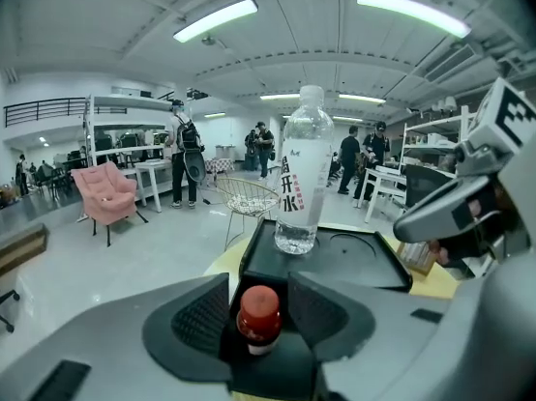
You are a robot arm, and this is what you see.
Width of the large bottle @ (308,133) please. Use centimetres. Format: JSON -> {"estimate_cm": 5.6}
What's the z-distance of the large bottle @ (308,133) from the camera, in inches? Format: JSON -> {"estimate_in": 5.9}
